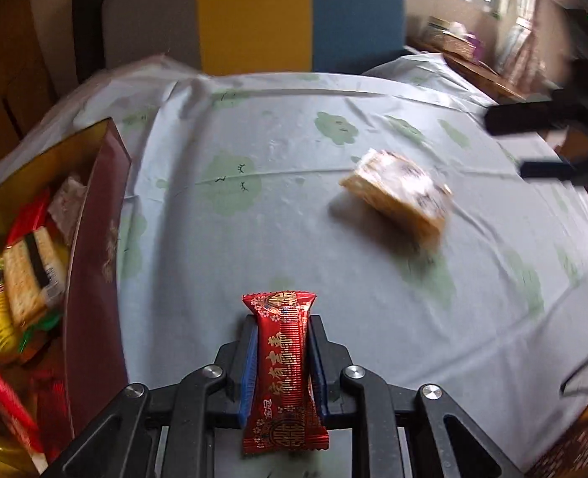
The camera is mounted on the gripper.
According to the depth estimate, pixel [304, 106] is 27.7 cm from the camera.
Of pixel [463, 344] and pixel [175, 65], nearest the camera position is pixel [463, 344].
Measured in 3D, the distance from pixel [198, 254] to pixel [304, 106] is 21.9 cm.
